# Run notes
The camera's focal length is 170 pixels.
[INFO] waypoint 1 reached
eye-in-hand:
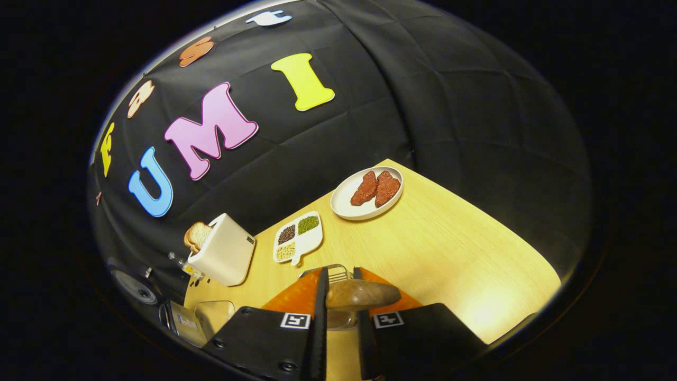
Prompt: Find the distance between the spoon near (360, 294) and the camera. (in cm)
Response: 8

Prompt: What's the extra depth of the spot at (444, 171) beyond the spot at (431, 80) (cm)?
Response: 26

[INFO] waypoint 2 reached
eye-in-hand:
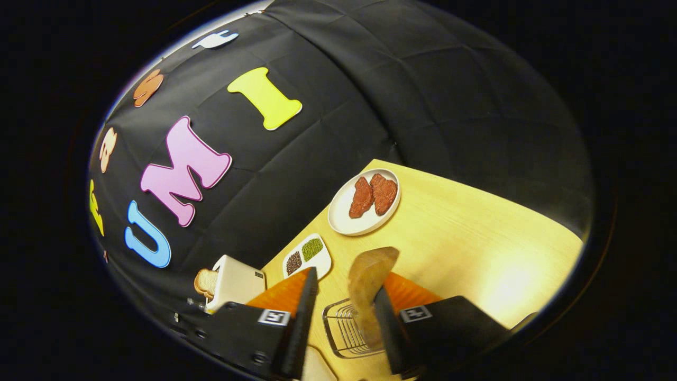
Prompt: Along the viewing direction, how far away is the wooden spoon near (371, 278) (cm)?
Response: 11

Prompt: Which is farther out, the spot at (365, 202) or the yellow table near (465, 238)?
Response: spot at (365, 202)

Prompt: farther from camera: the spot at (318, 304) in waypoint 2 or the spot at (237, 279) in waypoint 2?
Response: spot at (237, 279) in waypoint 2

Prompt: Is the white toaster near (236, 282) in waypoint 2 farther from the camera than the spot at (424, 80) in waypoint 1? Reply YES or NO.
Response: NO

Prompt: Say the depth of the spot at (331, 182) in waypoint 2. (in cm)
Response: 67

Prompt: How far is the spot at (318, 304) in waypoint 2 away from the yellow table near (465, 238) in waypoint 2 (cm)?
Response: 31

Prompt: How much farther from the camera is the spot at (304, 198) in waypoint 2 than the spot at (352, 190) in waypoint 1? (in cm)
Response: 14

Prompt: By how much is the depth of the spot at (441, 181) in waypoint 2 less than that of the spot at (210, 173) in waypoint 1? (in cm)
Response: 20

